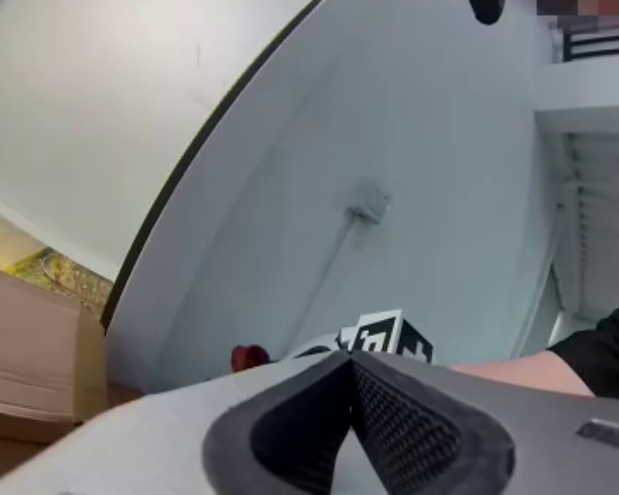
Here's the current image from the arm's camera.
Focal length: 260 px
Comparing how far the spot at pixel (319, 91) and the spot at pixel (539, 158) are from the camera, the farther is the spot at pixel (539, 158).
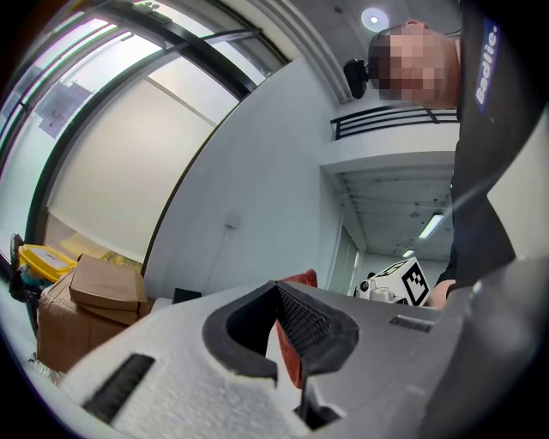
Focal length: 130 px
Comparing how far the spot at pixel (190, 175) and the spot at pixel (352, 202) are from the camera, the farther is the spot at pixel (352, 202).
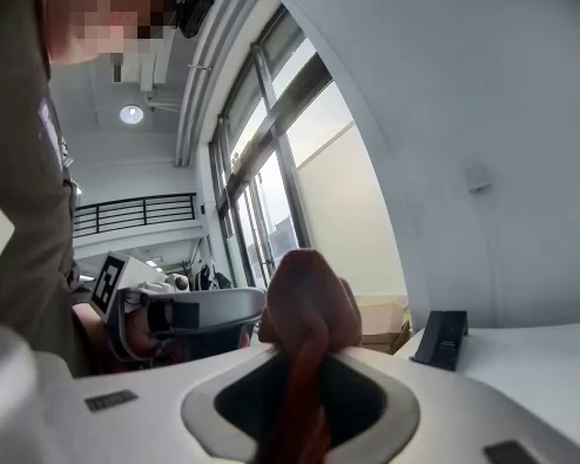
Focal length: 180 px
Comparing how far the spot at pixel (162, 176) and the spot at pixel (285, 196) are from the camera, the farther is the spot at pixel (162, 176).
